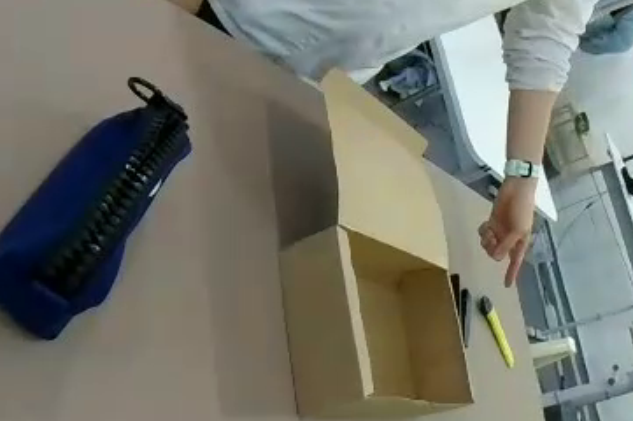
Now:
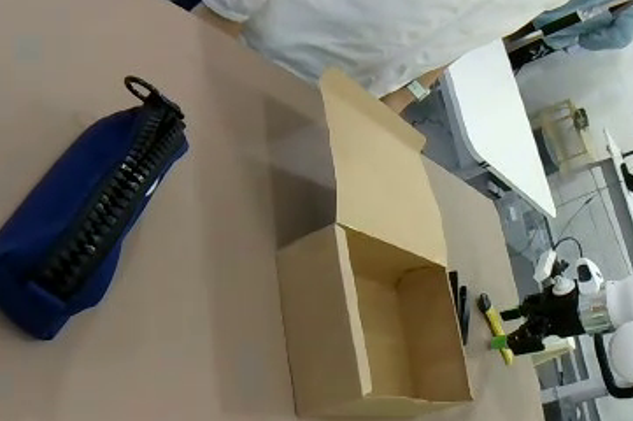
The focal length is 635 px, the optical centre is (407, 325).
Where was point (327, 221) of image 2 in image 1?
[328, 223]
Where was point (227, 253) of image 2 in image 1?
[229, 254]
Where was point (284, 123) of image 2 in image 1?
[287, 126]
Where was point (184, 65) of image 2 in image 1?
[187, 67]
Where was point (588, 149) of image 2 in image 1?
[589, 154]
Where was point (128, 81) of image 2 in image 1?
[132, 82]
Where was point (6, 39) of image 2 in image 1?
[9, 40]
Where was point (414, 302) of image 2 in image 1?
[416, 304]
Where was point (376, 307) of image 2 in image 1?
[377, 309]
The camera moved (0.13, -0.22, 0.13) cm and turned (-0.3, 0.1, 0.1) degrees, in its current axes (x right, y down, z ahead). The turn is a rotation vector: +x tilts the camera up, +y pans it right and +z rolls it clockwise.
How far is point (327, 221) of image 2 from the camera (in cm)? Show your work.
In image 1: (328, 223)
Lens distortion: small
Corrected for the turn = (328, 223) rotated by (0.3, -0.1, -0.1) degrees = (327, 220)
Shift in y = 220 − 221 = -1 px, too small to triangulate
Depth ≈ 77.4 cm
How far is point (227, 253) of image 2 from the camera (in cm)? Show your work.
In image 1: (229, 254)
Lens distortion: small
Corrected for the turn = (229, 254) rotated by (0.3, -0.1, -0.1) degrees = (228, 251)
Shift in y = 251 − 253 = -2 px, too small to triangulate
Depth ≈ 61.1 cm
